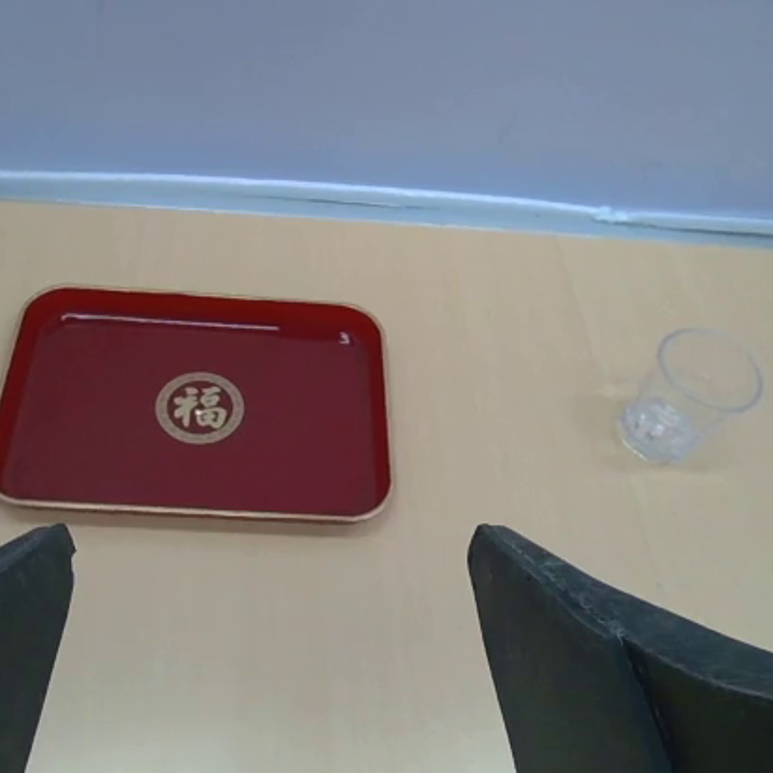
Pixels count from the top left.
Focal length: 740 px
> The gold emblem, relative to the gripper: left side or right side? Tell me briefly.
Hmm, left.
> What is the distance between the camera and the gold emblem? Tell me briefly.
Close to 47.8 centimeters.
